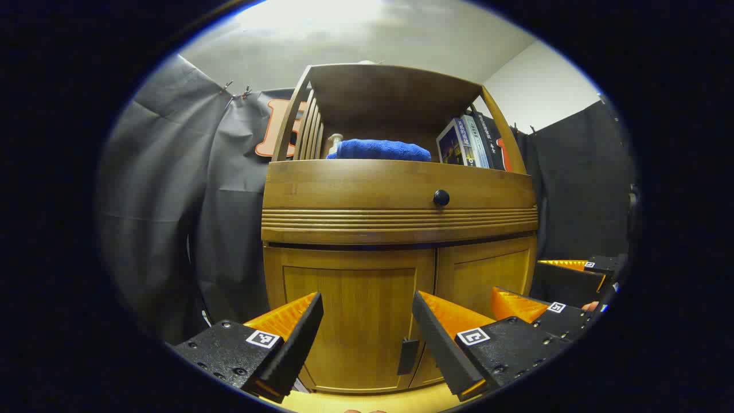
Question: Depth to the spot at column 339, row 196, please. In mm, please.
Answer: About 273 mm from the camera.

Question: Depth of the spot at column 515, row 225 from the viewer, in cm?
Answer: Estimated at 28.1 cm.

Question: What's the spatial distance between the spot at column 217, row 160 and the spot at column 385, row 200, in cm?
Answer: About 68.2 cm.

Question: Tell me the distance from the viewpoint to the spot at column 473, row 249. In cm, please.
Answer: Maybe 28.0 cm.

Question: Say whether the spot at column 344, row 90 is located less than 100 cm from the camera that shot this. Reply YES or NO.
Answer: YES.

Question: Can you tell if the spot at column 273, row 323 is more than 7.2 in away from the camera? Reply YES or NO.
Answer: NO.

